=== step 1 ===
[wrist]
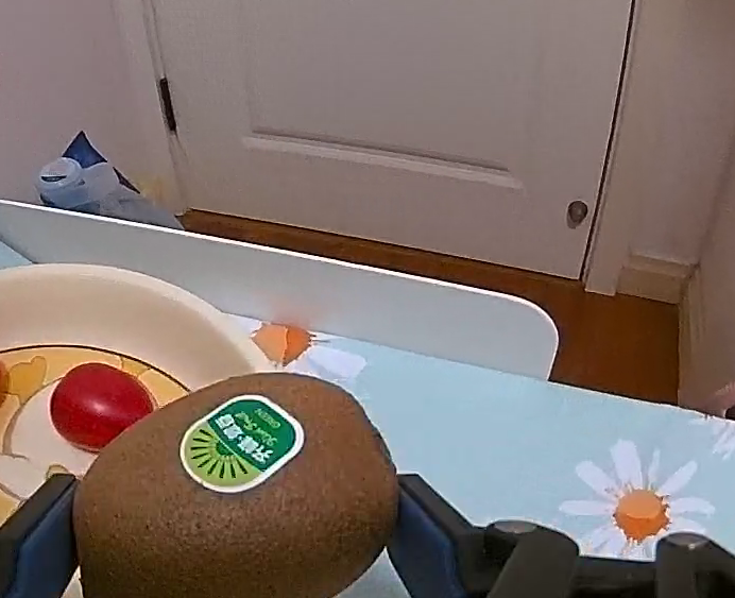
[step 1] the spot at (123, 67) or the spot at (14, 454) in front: the spot at (14, 454)
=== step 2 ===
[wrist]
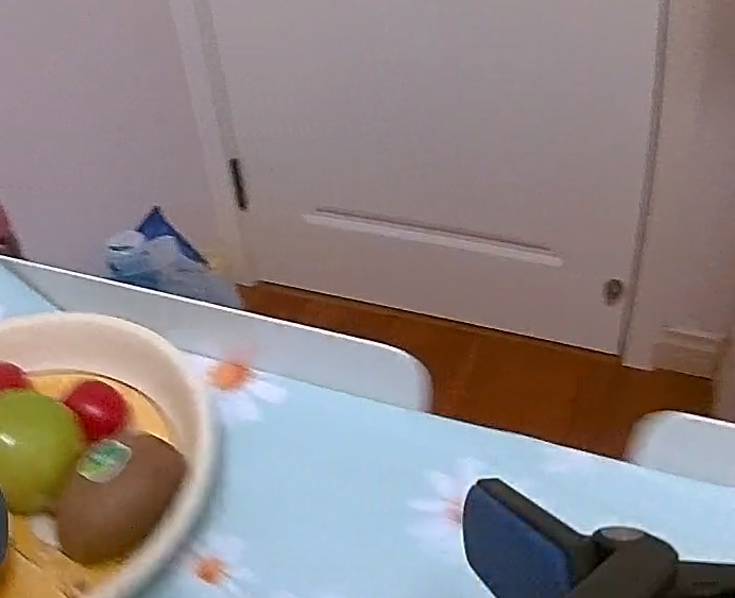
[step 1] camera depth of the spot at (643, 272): 1.34 metres
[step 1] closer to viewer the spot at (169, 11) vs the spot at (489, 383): the spot at (489, 383)
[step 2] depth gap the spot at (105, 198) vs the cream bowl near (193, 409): 0.90 metres
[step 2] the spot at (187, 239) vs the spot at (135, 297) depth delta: 1.09 metres
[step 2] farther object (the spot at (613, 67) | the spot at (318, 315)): the spot at (318, 315)
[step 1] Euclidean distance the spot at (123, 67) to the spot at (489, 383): 1.19 metres
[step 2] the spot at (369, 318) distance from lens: 1.58 metres
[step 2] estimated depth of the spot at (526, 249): 1.38 metres
